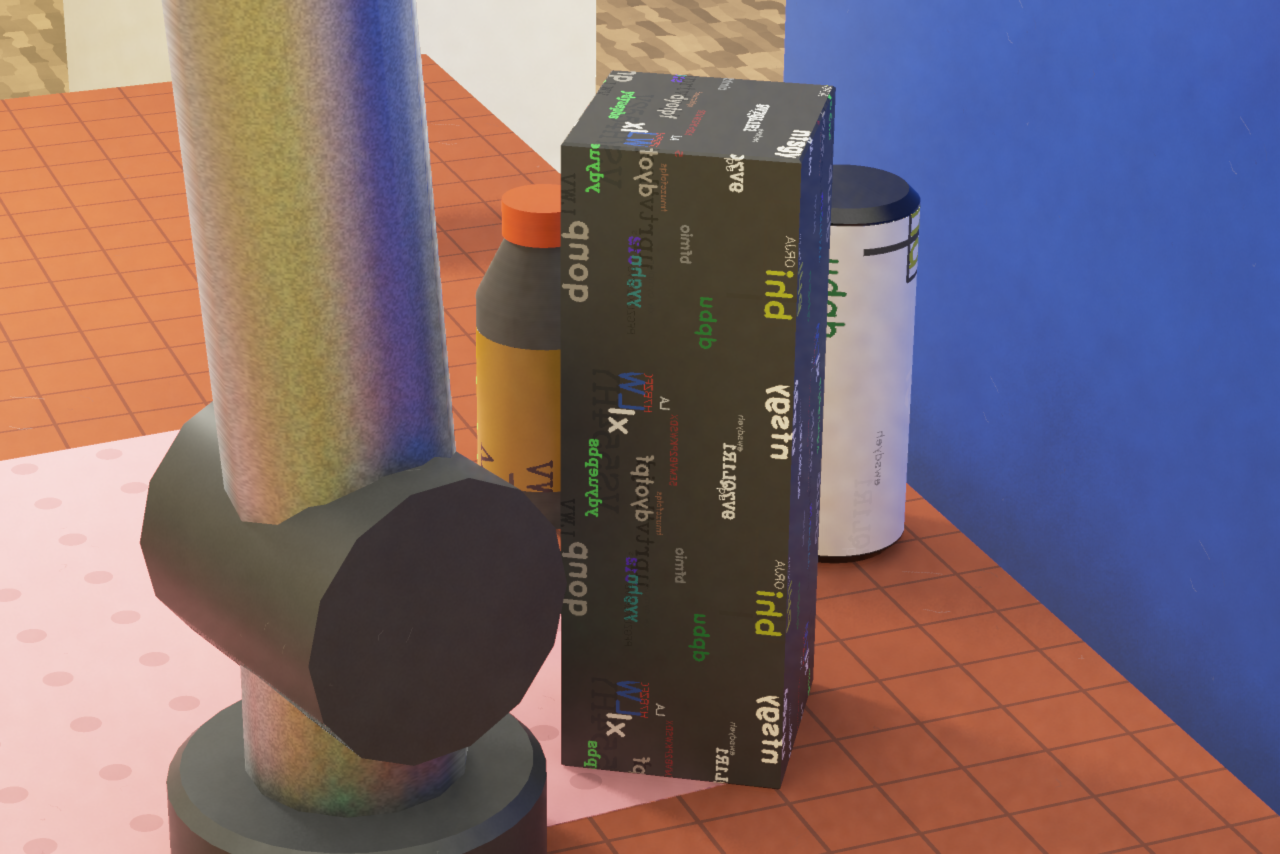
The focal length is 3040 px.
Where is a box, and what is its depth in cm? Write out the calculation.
Location: (692, 421)
Opposite edges: (672, 777), (699, 76)
Size in pixels = √((699 − 672)² + (777 − 76)²) = 702 px
Real size ≈ 21.6 cm
Depth = focal length × real size / size in pixels = 3040 × 21.6 / 702 = 93.5 cm
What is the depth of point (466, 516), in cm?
81.9
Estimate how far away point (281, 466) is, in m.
0.812
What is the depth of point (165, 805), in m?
0.928
